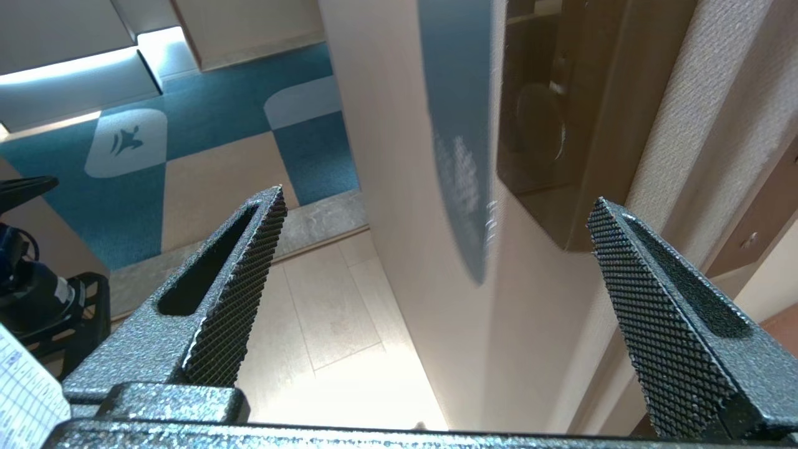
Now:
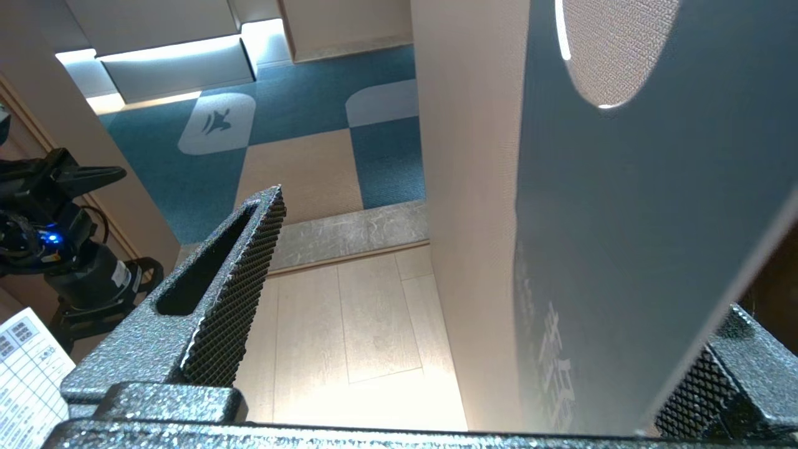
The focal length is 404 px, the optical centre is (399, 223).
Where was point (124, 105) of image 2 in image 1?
[9, 134]
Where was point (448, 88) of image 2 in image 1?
[368, 66]
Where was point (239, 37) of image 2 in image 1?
[136, 49]
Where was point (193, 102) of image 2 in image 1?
[94, 123]
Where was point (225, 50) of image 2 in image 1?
[122, 64]
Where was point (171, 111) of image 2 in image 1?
[68, 135]
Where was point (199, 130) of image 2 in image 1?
[107, 151]
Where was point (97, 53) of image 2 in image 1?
out of view
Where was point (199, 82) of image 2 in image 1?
[97, 101]
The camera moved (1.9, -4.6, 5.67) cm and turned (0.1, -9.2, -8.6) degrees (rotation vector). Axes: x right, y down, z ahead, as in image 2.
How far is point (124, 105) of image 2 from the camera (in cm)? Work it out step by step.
Same point in image 1: (9, 134)
Lens distortion: small
With the camera's turn undone = (9, 134) rotated by (-0.1, 9.2, 8.6) degrees = (133, 100)
Parallax in x = 133 - 124 = 9 px, too small to triangulate
Depth by eye ≈ 260.8 cm
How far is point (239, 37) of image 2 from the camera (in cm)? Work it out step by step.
Same point in image 1: (136, 49)
Lens distortion: small
With the camera's turn undone = (136, 49) rotated by (-0.1, 9.2, 8.6) degrees = (246, 34)
Parallax in x = 246 - 239 = 7 px, too small to triangulate
Depth by eye ≈ 247.5 cm
